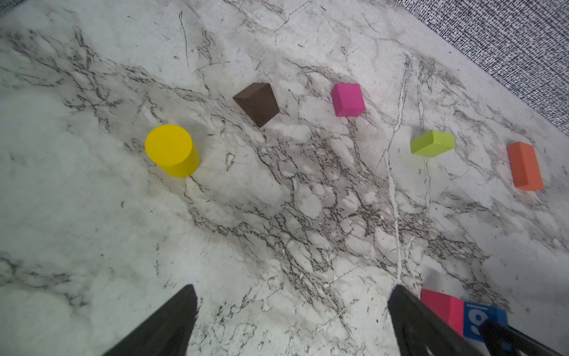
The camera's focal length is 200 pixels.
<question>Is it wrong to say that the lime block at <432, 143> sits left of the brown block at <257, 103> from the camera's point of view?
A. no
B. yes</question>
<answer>B</answer>
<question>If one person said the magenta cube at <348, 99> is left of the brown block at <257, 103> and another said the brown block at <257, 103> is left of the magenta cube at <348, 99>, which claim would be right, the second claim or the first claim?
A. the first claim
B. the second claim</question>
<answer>B</answer>
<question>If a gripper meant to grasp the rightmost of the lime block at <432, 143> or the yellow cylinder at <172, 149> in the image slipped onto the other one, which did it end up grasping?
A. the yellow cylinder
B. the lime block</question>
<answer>A</answer>
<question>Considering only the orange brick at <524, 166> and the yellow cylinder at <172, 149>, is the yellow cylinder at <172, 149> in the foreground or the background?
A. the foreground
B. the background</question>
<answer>A</answer>
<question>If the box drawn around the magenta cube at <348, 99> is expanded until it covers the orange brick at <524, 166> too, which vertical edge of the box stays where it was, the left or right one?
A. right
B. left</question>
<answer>B</answer>
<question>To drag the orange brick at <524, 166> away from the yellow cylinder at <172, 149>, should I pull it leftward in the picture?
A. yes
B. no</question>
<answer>B</answer>
